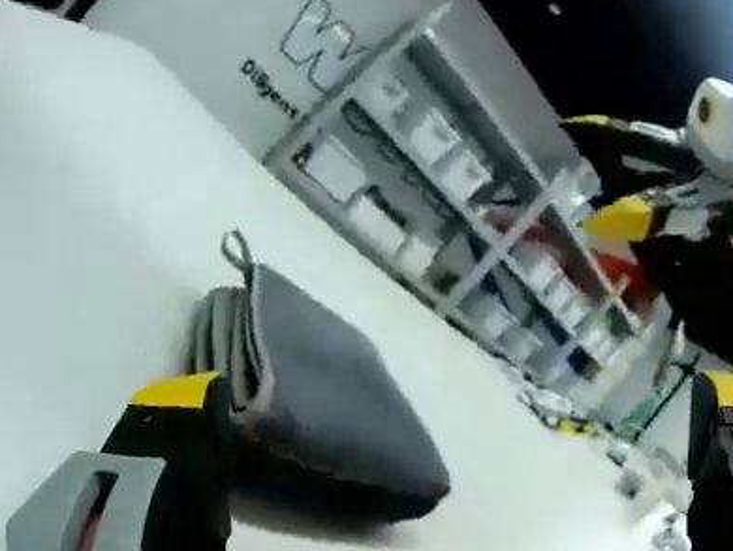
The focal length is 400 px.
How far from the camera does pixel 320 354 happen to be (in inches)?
10.46

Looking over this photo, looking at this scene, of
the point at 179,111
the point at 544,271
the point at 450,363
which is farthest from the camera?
the point at 544,271

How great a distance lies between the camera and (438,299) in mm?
2769

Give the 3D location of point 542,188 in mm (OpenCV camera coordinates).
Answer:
(1255, -606, 2613)

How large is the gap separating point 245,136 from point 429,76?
1.383m

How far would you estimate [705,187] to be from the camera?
0.703ft

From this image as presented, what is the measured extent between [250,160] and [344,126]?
6.147 feet

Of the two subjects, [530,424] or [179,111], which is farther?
[530,424]

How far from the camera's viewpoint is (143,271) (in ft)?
0.889

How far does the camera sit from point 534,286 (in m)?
3.058

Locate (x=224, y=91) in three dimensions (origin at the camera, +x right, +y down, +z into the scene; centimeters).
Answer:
(-102.5, -117.7, 239.3)

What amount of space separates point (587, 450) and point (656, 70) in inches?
94.21

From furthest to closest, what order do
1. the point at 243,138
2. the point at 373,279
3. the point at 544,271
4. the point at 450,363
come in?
the point at 544,271 > the point at 243,138 > the point at 373,279 > the point at 450,363

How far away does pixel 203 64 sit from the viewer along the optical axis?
2258 mm

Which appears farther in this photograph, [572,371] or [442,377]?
[572,371]

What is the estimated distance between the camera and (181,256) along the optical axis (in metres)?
0.340

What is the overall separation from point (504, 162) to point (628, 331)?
295.6 centimetres

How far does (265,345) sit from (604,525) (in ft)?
2.188

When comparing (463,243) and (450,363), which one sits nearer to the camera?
(450,363)

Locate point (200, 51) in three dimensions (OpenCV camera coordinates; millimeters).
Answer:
(-1200, -1390, 2204)

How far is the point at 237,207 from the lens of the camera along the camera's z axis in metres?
0.597

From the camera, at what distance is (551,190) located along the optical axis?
2580mm

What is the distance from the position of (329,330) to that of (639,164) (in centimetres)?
30.9
